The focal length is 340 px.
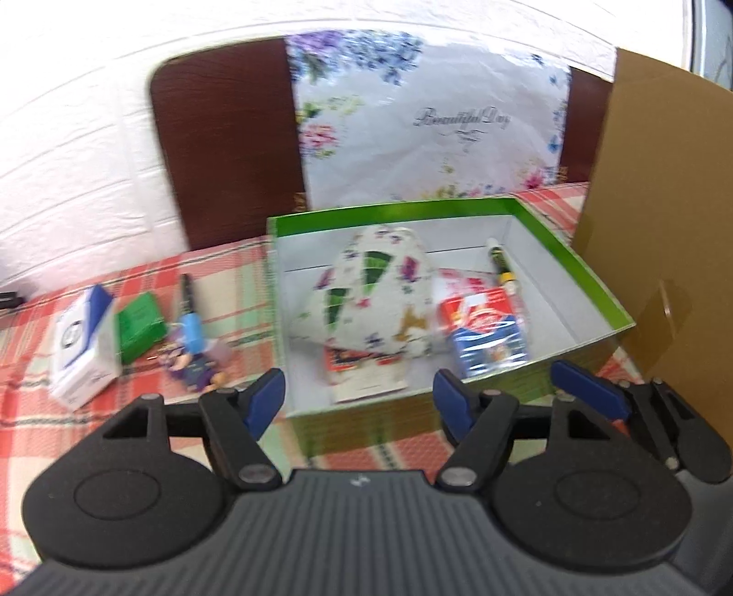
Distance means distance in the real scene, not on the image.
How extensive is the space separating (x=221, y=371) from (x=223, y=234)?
226 millimetres

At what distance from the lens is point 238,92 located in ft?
1.043

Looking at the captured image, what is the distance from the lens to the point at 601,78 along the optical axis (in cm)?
44.7

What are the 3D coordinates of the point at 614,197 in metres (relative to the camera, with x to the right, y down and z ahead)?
(0.256, -0.098, 0.259)

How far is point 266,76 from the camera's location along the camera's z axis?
0.316m

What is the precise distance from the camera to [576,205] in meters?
0.489

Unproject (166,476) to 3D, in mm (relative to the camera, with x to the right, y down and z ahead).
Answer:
(-38, 36, 53)

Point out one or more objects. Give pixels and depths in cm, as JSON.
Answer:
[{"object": "patterned pouch", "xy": [376, 293], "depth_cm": 24.6}, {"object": "green box", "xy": [572, 256], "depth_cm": 28.2}]

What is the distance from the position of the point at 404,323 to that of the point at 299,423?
0.102m

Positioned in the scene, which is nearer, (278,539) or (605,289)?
(278,539)

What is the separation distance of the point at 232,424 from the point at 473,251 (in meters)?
0.364

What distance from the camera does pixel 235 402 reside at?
0.101m

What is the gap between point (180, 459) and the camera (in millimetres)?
59

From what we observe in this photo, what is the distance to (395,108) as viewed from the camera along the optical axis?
38.6 centimetres

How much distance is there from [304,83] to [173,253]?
281 millimetres

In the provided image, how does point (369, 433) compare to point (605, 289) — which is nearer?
point (369, 433)

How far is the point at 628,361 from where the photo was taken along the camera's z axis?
0.847 ft

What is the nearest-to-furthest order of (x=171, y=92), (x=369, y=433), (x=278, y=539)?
(x=278, y=539) → (x=369, y=433) → (x=171, y=92)
